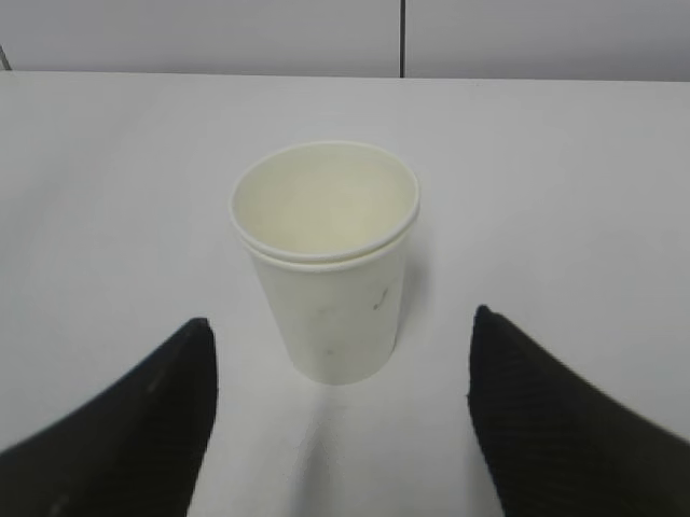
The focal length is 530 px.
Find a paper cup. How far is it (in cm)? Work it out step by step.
Pixel: (325, 212)
Edge pixels: (301, 146), (389, 354)
Span in pixels = √((389 − 301)² + (354 − 146)²) = 226 px
True span ≈ 10.2 cm
Distance from the camera = focal length × true span / span in pixels = 530 × 10.2 / 226 = 23.9 cm
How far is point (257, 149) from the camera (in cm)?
39.7
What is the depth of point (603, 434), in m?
0.07
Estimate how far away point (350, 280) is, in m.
0.19
